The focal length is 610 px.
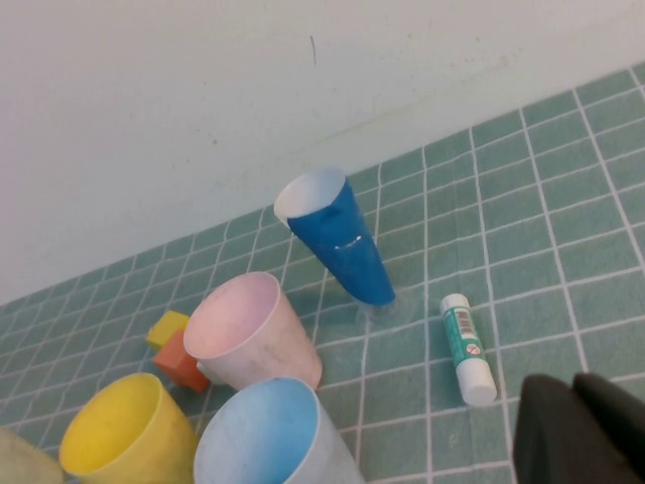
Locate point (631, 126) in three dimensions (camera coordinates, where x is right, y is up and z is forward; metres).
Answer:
(0.259, 0.101, 0.502)

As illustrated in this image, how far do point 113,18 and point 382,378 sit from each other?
1.456ft

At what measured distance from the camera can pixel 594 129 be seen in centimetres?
52.2

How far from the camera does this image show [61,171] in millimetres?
747

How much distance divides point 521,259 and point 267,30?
1.082ft

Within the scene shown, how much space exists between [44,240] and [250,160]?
0.331 metres

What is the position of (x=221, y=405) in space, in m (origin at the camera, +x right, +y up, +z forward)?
(-0.076, -0.126, 0.494)

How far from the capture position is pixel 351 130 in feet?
2.137

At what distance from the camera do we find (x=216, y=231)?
2.434 ft

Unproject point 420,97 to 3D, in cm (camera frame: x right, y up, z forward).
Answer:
(10.7, 15.5, 61.6)

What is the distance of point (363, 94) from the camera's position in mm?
623

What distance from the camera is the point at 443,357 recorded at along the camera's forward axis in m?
0.416

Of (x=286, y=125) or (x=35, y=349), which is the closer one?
(x=286, y=125)

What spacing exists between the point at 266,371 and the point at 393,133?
333 mm

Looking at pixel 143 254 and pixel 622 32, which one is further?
pixel 143 254

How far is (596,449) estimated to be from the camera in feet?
0.279

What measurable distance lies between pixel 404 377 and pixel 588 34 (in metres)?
0.363

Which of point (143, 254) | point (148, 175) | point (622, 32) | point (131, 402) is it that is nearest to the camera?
point (131, 402)

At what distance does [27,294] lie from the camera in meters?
0.893

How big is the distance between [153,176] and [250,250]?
166 mm

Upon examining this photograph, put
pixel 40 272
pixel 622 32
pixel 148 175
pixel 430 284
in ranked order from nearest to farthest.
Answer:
1. pixel 430 284
2. pixel 622 32
3. pixel 148 175
4. pixel 40 272

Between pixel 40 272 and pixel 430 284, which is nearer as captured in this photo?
pixel 430 284

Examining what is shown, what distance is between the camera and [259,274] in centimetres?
44.3
